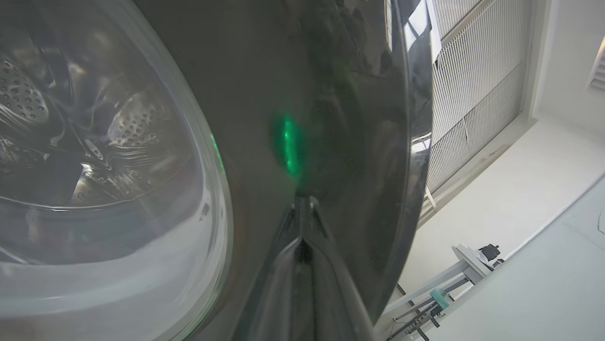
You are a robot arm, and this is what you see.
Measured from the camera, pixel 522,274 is 949 millimeters away.
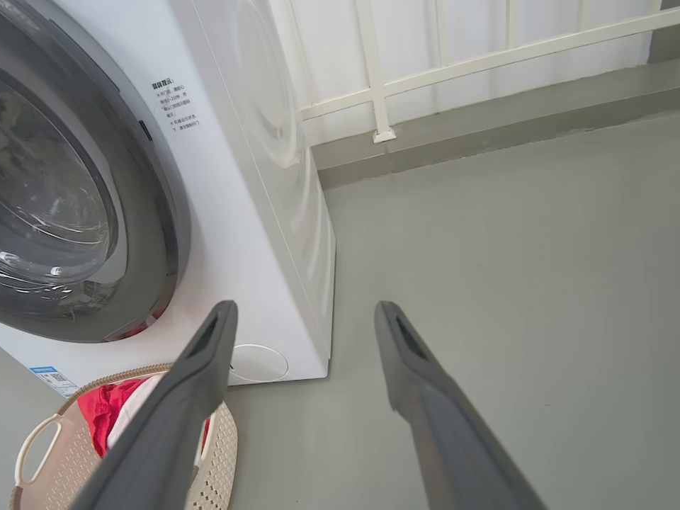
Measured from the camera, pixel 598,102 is 999 millimeters away.
